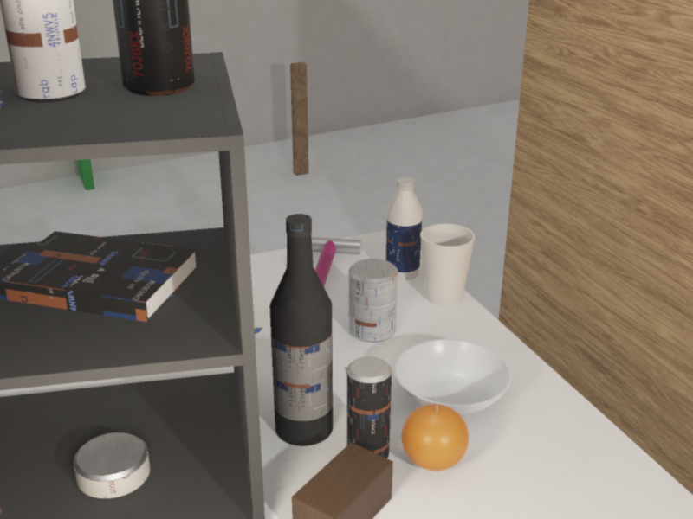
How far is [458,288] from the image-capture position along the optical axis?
1.405 metres

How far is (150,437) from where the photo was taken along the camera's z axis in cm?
109.7

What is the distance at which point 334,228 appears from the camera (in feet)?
10.246

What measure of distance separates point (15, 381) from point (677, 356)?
1025 millimetres

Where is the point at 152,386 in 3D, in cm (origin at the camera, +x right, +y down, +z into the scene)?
(-26.9, 17.5, 119.5)

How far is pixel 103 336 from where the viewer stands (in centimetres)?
88.7

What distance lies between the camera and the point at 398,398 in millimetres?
1193

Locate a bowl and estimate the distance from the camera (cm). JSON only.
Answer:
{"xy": [453, 374], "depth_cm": 123.2}

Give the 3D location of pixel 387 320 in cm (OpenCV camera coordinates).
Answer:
(6.2, 9.2, 130.5)

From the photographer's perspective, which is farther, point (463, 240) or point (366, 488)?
point (463, 240)

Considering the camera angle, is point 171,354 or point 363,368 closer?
point 171,354

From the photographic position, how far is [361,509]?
3.140 ft

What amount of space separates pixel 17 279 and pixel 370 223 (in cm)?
226.9

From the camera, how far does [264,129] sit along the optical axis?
153.82 inches

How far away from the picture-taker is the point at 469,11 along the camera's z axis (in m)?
4.178

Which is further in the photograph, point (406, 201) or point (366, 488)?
point (406, 201)

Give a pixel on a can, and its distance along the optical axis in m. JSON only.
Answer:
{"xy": [372, 300], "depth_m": 1.281}

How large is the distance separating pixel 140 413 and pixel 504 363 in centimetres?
49.5

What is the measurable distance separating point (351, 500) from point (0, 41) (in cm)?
284.8
